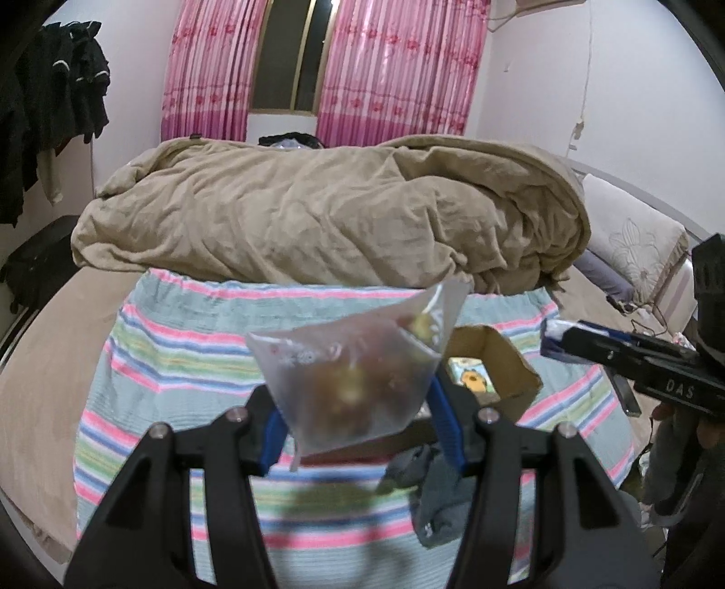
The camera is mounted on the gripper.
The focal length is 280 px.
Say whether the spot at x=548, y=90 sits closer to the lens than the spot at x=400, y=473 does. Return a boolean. false
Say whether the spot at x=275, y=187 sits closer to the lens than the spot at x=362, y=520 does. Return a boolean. false
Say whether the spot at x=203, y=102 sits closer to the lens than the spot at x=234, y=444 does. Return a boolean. false
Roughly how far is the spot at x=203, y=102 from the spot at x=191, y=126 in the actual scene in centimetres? 26.0
